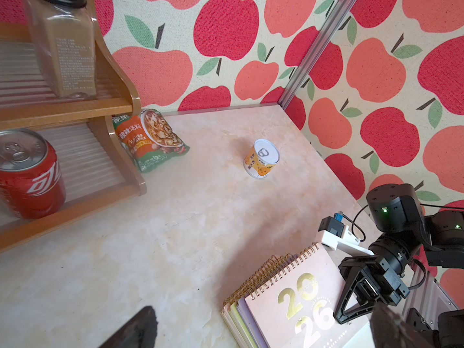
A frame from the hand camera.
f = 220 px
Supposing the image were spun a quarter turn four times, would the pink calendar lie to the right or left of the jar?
Right.
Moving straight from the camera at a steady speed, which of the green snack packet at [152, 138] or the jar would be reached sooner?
The jar.
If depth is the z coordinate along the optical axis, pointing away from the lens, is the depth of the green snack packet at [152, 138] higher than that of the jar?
Yes.
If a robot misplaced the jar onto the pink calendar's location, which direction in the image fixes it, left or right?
Left.
